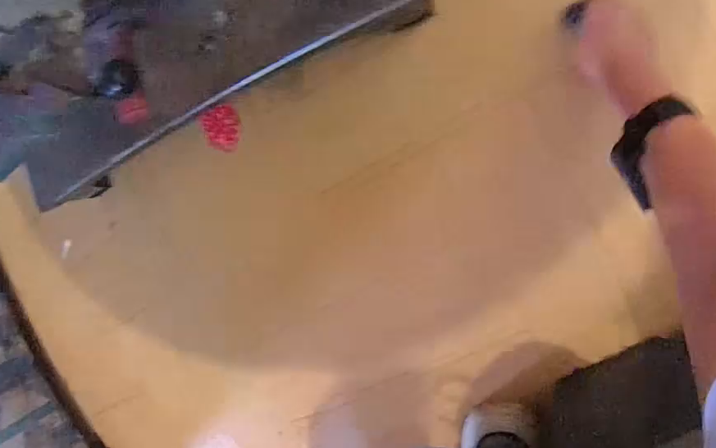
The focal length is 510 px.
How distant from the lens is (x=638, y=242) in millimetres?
494

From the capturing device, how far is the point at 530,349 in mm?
556

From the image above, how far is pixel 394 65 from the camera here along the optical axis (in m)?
0.547

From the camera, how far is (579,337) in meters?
0.535

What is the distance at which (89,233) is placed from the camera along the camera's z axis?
2.329ft

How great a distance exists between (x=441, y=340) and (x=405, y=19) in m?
0.372

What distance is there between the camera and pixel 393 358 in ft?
1.992

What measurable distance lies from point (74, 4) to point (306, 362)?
50.1cm

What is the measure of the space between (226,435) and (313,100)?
1.697 ft

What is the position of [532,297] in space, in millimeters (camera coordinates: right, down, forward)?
(194, 84, 540)

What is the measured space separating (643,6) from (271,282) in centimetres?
54.7

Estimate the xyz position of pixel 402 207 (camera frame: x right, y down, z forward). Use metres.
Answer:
(0.050, -0.019, 0.564)

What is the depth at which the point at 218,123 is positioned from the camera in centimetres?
60.2

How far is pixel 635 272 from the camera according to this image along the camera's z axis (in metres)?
0.500

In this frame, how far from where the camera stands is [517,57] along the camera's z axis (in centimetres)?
50.2

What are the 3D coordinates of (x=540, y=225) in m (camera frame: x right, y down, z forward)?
(0.199, 0.004, 0.525)
